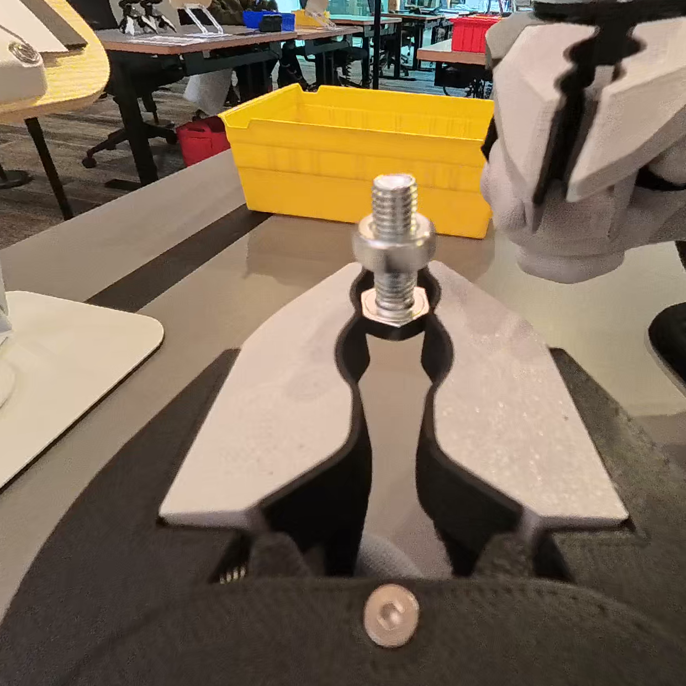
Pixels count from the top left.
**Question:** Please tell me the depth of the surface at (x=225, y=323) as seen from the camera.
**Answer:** 13.7 in

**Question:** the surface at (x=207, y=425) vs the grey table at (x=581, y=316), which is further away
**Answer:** the grey table at (x=581, y=316)

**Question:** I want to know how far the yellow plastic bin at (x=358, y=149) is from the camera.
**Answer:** 16.3 in

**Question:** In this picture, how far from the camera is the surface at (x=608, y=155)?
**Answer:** 3.5 in

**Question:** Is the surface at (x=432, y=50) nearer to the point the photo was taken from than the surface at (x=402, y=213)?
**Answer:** no

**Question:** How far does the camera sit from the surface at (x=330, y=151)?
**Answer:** 16.6 in

